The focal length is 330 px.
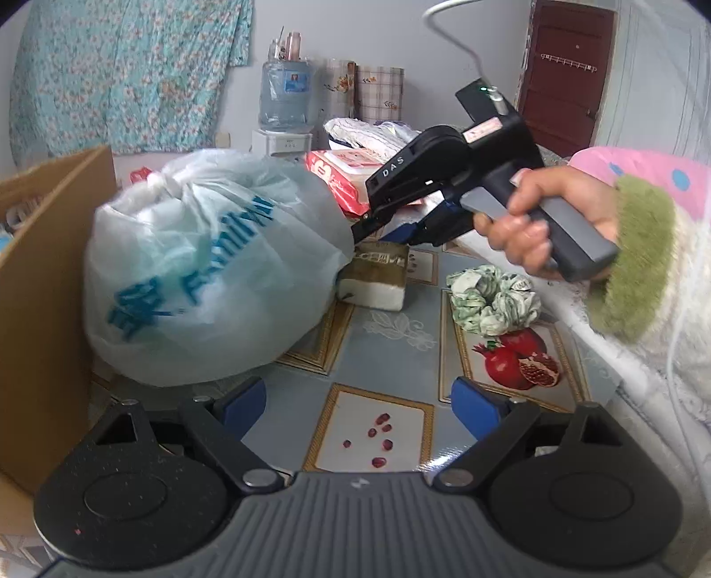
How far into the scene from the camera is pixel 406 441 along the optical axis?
19.0 centimetres

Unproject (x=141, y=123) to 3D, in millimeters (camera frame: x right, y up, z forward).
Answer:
(-1100, 901, 1228)

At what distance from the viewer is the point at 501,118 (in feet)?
0.728

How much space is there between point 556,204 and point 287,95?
1.567 meters

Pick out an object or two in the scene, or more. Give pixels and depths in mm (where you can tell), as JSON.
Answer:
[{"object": "green-and-white scrunchie", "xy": [493, 305], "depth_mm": 275}, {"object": "tablecloth", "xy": [391, 329], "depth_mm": 270}, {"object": "cardboard box", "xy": [40, 276]}, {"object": "tied white plastic bag", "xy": [209, 267], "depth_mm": 175}]

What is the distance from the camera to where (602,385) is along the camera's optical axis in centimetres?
23.0

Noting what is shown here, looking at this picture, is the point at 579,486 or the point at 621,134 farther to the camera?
the point at 621,134

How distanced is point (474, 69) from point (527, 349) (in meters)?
2.342

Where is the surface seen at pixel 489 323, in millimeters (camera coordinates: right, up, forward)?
(105, -16, 264)

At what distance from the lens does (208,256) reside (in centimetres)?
17.7

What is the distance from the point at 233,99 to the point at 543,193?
1749 millimetres

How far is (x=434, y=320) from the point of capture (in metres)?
0.285

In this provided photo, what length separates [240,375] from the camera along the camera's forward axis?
8.14 inches

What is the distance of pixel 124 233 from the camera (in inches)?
6.56

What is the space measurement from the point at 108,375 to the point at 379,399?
0.192m

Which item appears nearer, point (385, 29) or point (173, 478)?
point (173, 478)

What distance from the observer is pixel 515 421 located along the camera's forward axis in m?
0.082

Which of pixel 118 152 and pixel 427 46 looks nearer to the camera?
pixel 118 152
